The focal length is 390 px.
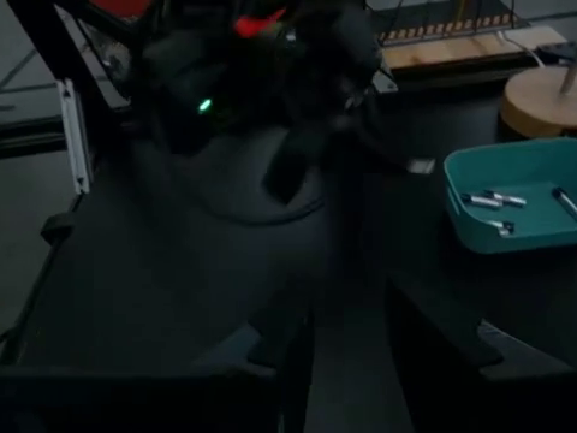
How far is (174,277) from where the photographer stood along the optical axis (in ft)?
1.382

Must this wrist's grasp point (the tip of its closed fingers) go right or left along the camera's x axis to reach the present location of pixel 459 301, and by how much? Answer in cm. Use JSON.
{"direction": "right", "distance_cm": 14.1}

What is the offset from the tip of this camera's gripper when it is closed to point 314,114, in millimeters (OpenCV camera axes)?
(4, -96, 192)

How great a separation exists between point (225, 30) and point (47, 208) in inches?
15.49

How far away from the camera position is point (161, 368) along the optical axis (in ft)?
1.163

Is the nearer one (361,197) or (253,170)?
(361,197)

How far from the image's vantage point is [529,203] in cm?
41.1

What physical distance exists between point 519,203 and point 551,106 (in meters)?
0.162

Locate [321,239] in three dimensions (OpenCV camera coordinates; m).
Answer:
(0.036, 0.025, 0.425)

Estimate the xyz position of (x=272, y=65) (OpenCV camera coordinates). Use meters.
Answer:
(-0.012, -0.115, 0.302)

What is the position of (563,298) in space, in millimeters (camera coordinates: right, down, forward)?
(247, 74, 339)

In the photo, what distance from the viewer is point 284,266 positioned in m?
0.409

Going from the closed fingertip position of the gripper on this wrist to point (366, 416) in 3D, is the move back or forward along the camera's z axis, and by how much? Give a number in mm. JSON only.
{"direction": "forward", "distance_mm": 193}

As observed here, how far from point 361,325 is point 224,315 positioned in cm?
13.1

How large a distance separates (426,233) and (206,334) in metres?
0.244

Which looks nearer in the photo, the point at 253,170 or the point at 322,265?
the point at 322,265

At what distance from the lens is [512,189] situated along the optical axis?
0.426 meters

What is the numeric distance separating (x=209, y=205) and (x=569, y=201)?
1.318 feet

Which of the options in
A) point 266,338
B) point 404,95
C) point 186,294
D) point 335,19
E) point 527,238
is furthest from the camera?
point 404,95

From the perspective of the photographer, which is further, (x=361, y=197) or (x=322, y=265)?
(x=361, y=197)

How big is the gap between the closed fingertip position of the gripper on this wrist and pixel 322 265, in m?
0.297

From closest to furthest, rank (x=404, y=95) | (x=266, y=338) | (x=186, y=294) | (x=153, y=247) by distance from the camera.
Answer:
(x=266, y=338), (x=186, y=294), (x=153, y=247), (x=404, y=95)

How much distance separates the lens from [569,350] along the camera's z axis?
30.9 cm

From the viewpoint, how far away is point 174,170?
21.48 inches

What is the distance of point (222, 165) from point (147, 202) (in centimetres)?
10.8

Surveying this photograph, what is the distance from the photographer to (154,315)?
39.4 cm

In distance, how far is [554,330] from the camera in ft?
1.056
